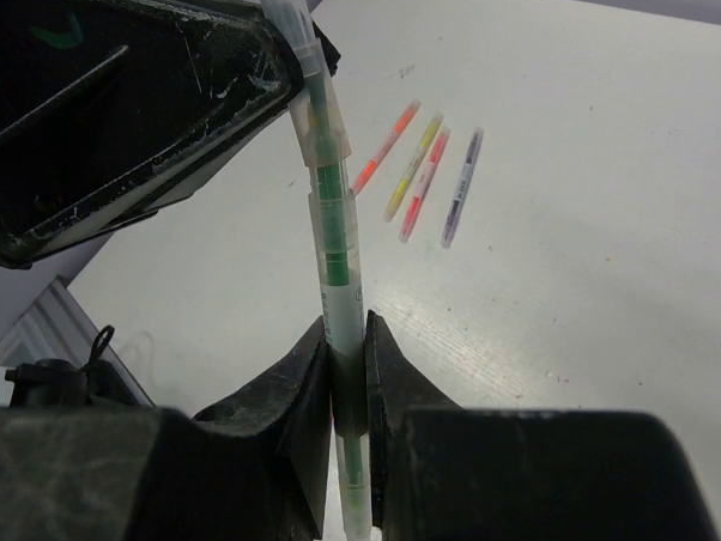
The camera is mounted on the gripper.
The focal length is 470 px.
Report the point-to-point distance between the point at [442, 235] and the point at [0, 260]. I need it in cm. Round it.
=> Approx. 42 centimeters.
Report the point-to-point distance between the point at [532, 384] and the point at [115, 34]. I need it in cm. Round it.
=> Approx. 40 centimeters.
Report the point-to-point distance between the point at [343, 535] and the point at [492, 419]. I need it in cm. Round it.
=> Approx. 44 centimeters.
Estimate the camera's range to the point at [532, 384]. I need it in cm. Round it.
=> Approx. 41 centimeters.
